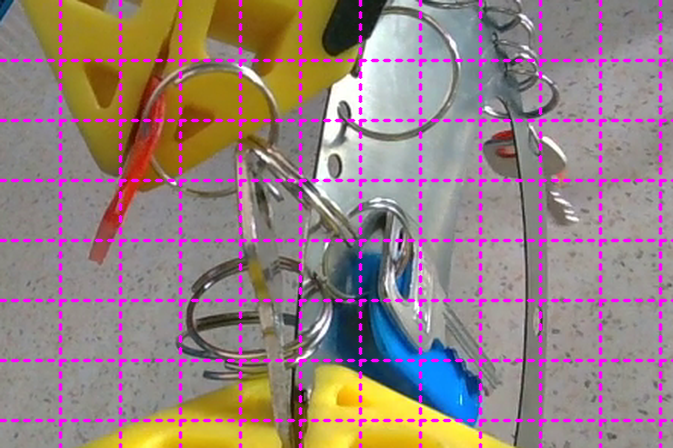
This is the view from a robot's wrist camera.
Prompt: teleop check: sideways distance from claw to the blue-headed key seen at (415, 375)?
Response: About 21 mm right.

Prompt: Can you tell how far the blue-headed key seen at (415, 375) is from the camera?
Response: 99 mm, roughly.

